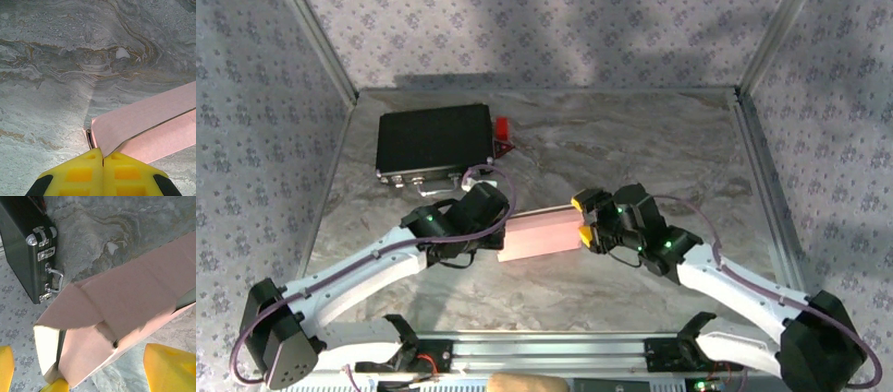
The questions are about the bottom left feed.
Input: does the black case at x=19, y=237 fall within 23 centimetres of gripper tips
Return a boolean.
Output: False
